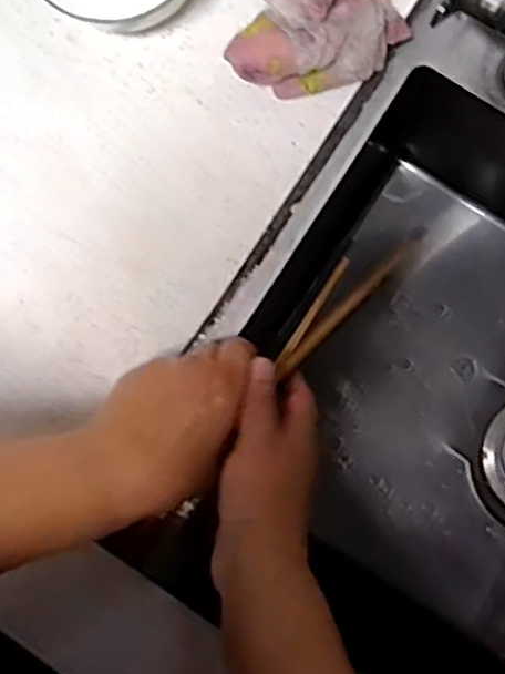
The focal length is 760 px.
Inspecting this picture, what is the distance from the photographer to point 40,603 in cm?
53.7

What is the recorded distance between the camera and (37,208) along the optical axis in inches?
20.17

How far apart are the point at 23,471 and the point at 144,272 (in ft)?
0.550

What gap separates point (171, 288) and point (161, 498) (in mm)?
147

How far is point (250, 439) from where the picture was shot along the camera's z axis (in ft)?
1.416

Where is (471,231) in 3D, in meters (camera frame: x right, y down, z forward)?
(0.206, -0.099, 0.692)

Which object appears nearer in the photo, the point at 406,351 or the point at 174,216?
the point at 174,216

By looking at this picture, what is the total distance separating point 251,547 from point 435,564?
34.2cm

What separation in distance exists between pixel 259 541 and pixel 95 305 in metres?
0.194

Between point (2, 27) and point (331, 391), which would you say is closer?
point (2, 27)

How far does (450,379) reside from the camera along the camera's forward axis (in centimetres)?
70.3

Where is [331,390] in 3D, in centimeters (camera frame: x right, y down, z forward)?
(7.3, 4.7, 70.6)

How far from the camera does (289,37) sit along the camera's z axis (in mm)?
470

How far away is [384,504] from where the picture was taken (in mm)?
705

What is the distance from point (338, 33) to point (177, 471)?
0.288m

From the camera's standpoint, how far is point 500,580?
2.266 feet

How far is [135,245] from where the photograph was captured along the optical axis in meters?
0.515

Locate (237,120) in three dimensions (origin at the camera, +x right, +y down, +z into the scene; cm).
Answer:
(-1.1, -14.9, 50.9)

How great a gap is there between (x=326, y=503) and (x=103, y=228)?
1.096 ft

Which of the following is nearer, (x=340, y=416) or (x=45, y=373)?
(x=45, y=373)

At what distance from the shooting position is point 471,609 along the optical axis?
27.24 inches
